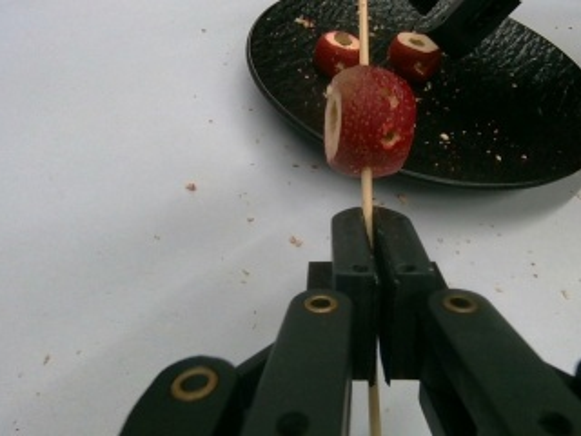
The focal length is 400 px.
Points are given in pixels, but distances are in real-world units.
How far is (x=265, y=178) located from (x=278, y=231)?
0.031 metres

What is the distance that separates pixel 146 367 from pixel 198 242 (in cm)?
5.1

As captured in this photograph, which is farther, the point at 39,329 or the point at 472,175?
the point at 472,175

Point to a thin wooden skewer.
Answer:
(365,195)

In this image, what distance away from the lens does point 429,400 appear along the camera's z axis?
71mm

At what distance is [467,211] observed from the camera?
0.182 metres

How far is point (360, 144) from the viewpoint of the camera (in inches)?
3.36

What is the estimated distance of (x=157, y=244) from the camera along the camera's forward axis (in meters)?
0.163

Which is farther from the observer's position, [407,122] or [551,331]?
[551,331]

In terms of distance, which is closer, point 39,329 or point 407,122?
point 407,122

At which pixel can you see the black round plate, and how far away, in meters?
(523, 137), 0.203 meters

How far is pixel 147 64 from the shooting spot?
0.242 metres

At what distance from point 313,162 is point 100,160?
0.325ft

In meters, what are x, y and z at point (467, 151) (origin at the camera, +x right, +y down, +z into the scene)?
(0.089, -0.034, 0.191)

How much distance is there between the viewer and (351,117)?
84mm

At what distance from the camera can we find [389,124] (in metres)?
0.081

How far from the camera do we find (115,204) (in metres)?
0.174

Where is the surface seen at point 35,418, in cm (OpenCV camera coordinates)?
(-7.5, 5.9, 12.3)

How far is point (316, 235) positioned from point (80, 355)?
0.310 feet
